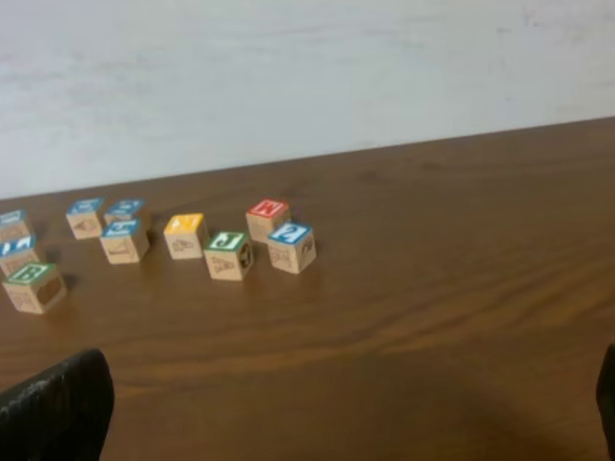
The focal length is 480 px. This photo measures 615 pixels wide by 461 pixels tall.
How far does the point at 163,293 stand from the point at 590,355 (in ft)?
1.077

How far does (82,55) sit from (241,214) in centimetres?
25.8

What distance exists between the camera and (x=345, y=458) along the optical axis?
0.262 m

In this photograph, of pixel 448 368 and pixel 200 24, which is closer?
pixel 448 368

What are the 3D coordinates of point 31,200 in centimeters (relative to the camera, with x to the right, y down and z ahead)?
(-34.7, -3.9, 63.3)

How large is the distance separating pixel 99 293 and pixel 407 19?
0.447 m

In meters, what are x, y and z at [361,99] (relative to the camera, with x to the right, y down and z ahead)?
(0.070, -0.166, 0.603)

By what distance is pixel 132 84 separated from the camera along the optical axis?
57.2cm

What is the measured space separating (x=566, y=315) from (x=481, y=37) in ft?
1.293

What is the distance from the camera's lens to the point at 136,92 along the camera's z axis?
0.576m

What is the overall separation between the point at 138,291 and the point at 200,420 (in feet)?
0.530

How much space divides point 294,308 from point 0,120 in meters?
0.444

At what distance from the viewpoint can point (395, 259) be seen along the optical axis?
0.410 metres

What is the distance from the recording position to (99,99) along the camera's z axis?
57.7cm

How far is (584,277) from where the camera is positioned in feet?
1.174

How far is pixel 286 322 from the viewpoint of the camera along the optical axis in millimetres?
362

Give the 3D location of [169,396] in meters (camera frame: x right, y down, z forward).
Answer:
(-0.088, 0.107, 0.321)

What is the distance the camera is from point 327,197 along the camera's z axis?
52.5 centimetres

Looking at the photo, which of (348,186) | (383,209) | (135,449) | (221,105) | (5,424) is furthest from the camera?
(221,105)

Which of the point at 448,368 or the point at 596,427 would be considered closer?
the point at 596,427

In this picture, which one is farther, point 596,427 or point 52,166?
point 52,166

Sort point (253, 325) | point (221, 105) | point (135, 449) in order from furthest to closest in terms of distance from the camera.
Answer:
point (221, 105) → point (253, 325) → point (135, 449)

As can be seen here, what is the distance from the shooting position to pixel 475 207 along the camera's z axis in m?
0.466
